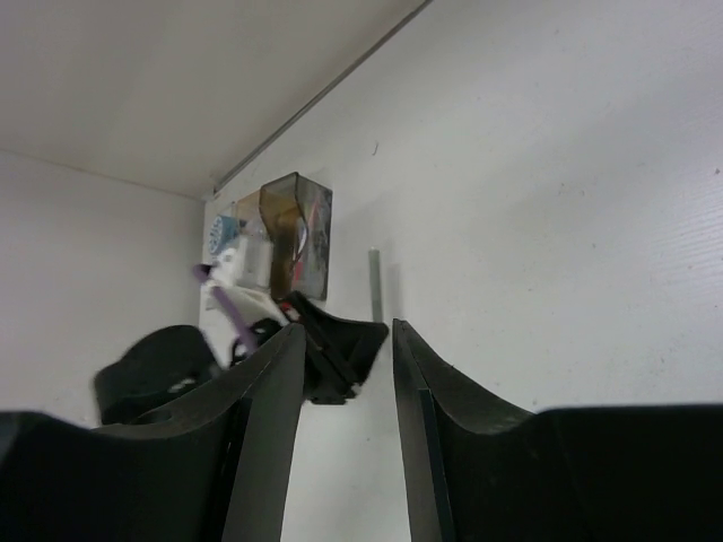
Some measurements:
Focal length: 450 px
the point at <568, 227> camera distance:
354mm
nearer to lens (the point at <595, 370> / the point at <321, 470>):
The point at <595, 370>
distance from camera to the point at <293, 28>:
579mm
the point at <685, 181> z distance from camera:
300mm
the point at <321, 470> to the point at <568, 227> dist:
386mm
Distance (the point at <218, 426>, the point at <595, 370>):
322mm
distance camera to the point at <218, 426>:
67mm
